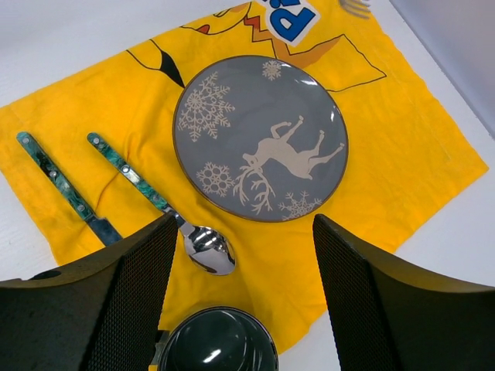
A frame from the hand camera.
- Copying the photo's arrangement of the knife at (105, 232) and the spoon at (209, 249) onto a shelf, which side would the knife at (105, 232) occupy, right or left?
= left
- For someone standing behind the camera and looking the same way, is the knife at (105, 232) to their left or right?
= left
